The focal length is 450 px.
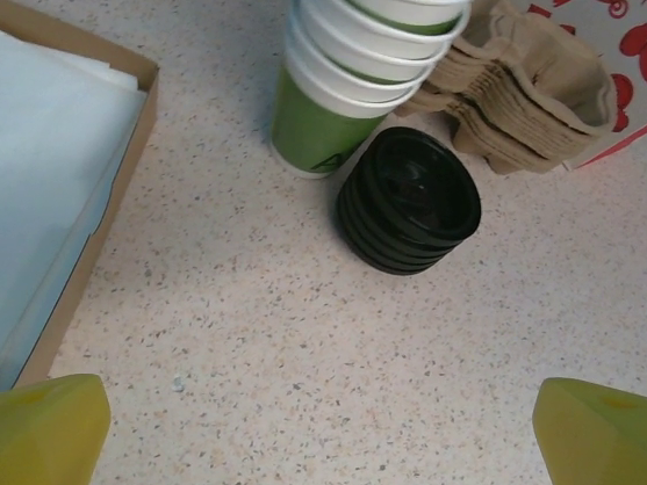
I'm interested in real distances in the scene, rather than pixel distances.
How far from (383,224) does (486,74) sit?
0.501ft

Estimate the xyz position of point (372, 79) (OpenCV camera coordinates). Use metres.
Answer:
(0.026, -0.086, 0.238)

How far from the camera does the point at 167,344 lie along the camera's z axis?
0.271 m

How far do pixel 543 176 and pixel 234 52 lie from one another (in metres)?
0.316

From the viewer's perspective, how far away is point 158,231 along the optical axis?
29.5cm

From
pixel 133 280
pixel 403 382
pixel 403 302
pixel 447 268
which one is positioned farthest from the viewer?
pixel 447 268

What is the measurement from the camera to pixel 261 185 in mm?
335

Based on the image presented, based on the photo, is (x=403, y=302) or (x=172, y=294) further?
(x=403, y=302)

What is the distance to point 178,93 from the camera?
34.0cm

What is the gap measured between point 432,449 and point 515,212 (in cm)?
22.4

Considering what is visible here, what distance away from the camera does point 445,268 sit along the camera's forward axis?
36.3 cm

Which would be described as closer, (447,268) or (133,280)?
(133,280)

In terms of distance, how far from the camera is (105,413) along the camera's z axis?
95 mm

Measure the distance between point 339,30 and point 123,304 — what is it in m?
0.198

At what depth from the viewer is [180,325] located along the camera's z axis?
10.94 inches

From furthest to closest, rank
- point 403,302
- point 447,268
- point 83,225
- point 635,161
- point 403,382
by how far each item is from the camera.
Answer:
point 635,161 > point 447,268 > point 403,302 > point 403,382 > point 83,225

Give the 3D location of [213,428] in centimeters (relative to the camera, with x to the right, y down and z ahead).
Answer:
(-6.4, 10.8, 26.3)

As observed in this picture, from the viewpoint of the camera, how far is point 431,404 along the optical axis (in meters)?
0.316

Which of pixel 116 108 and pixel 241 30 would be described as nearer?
pixel 116 108

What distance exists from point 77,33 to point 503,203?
359mm

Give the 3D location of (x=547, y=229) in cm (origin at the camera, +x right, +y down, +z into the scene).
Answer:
(20.8, -1.2, 42.2)

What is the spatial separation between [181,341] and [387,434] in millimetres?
145

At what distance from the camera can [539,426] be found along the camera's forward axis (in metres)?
0.094
